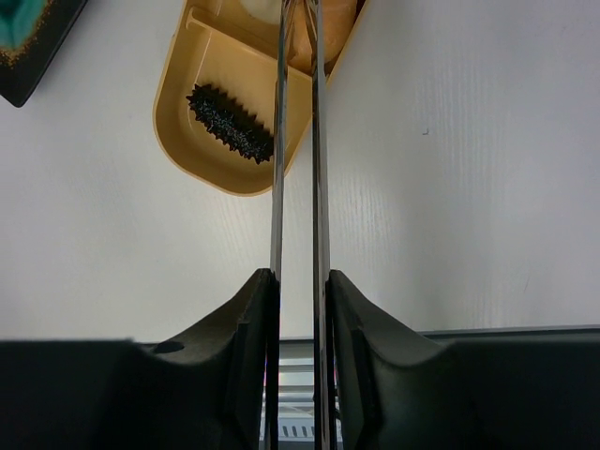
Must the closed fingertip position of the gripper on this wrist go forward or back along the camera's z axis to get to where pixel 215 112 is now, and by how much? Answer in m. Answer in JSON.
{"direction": "forward", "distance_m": 0.112}

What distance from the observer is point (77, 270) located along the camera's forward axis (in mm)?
369

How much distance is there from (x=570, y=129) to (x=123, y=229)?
0.375 meters

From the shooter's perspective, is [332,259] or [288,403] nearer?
[332,259]

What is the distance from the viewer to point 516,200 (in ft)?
0.935

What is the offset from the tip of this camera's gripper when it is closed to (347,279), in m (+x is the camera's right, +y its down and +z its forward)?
(0.017, -0.001, -0.018)

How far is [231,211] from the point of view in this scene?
0.319m

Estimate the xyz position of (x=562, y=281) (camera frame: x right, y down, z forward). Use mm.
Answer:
(220, 45, 309)

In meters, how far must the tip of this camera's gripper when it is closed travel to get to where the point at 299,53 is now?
0.165

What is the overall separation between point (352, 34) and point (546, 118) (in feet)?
0.490

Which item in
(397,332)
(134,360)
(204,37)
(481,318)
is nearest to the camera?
(134,360)

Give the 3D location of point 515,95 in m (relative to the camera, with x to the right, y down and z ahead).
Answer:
(0.148, -0.094, 0.254)

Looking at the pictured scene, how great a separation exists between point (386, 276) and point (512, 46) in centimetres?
19.6

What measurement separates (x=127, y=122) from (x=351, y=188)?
19.0cm

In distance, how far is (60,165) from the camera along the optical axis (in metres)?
0.321

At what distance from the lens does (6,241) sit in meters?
0.365

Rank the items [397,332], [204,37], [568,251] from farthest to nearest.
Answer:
[568,251]
[204,37]
[397,332]

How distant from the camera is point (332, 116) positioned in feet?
0.905

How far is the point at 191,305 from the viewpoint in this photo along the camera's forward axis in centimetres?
36.9

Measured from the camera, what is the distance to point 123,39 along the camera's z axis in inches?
10.66

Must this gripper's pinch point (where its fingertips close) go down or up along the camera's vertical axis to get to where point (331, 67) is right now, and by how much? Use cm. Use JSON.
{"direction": "up", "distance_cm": 12.7}

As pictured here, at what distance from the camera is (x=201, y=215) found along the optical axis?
1.066 ft

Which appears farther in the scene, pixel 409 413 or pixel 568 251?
pixel 568 251

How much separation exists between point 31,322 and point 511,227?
0.500 metres

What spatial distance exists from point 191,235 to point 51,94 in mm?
160

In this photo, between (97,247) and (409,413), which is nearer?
(409,413)

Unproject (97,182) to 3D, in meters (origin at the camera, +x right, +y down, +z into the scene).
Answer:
(-0.183, -0.042, 0.324)
